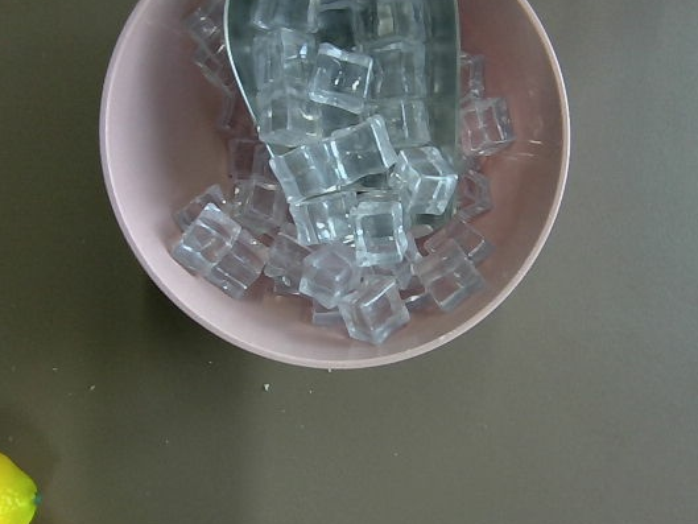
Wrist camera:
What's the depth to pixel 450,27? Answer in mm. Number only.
252

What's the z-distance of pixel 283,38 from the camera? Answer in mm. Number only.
267

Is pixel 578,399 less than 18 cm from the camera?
no

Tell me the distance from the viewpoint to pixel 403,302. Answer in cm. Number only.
28.6

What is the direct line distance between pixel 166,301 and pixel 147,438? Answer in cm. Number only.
8.0

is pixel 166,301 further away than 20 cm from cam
yes

